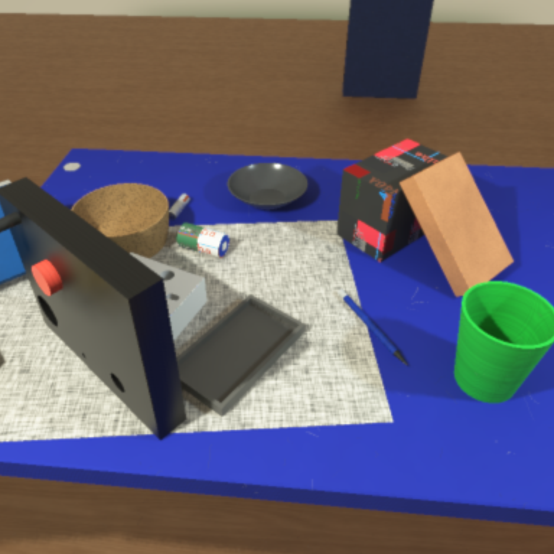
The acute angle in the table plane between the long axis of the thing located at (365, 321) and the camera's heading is 28°.
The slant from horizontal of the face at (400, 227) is 90°.
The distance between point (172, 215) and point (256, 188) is 14.2 cm.
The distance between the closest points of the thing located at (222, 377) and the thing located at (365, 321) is 6.5 cm.
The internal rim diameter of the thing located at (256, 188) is 11.4 cm.
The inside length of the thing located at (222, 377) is 12.8 cm.
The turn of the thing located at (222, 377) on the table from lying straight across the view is 53°.
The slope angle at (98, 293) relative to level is 90°.
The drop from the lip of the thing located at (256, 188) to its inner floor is 2.8 cm.
